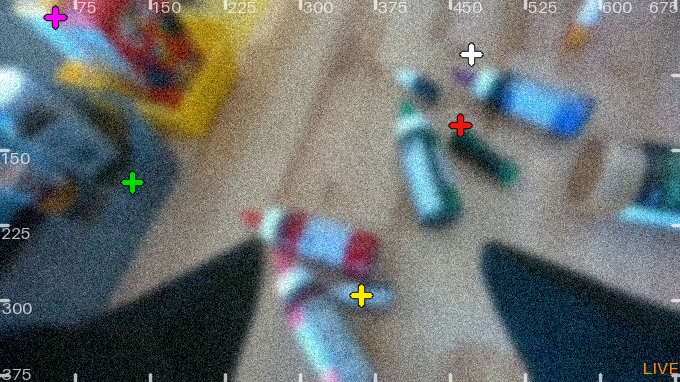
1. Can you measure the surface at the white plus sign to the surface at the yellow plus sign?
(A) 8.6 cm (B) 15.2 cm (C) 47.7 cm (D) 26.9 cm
D
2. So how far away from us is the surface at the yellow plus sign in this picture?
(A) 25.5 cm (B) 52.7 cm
A
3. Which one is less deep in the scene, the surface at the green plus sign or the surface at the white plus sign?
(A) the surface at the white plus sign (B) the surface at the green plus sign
B
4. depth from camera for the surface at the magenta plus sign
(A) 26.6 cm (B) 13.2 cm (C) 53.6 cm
A
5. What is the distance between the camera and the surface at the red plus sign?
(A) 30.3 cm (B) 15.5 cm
A
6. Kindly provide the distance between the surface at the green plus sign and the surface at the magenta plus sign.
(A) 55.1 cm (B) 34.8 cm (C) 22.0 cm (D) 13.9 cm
D
